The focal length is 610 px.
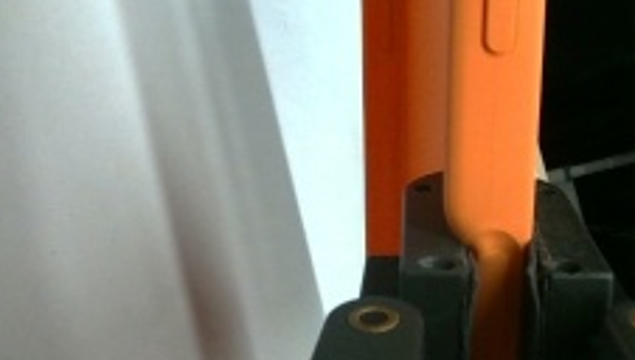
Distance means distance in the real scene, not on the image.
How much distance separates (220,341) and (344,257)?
0.200 ft

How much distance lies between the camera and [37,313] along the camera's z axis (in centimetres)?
13.0

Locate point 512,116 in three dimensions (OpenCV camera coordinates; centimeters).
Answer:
(2.4, -0.8, 7.2)

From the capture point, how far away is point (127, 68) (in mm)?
160

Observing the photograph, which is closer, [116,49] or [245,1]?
[116,49]

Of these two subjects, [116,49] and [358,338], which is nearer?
[358,338]

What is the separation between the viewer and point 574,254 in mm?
73

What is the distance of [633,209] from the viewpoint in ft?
4.799

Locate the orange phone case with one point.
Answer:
[456, 52]

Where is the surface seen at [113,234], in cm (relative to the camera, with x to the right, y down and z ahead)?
(-4.5, 1.2, 14.7)

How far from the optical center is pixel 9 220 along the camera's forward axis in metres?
0.130

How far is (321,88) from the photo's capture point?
0.224 meters

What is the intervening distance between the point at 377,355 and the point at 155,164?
110 millimetres

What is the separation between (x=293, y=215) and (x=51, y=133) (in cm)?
7.6

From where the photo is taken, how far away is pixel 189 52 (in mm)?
178

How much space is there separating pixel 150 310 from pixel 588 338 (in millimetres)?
107

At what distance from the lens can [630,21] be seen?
1.305 m

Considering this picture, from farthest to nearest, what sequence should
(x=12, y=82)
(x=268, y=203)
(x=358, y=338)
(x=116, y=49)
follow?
(x=268, y=203) → (x=116, y=49) → (x=12, y=82) → (x=358, y=338)
